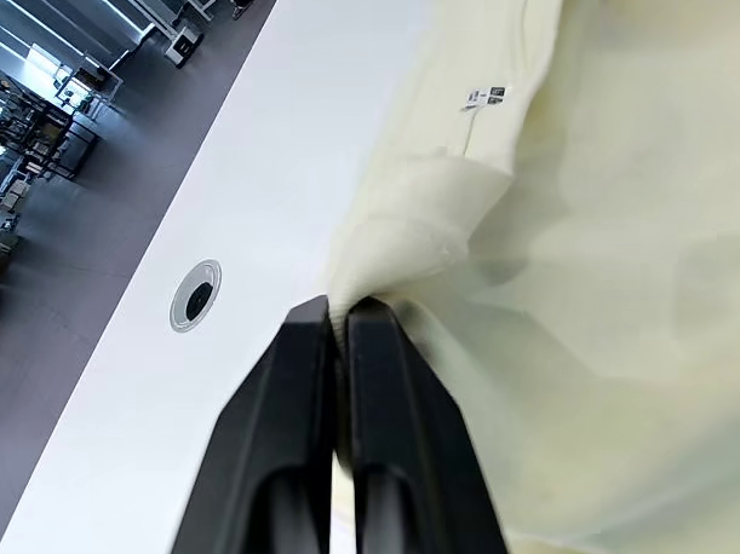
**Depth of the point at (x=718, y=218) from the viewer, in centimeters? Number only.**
12.1

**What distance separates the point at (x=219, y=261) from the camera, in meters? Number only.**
0.296

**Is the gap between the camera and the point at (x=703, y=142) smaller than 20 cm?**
Yes.

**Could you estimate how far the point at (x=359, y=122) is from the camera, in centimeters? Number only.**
27.4

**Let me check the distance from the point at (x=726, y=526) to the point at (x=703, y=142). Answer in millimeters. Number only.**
125

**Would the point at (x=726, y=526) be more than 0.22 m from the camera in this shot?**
No.

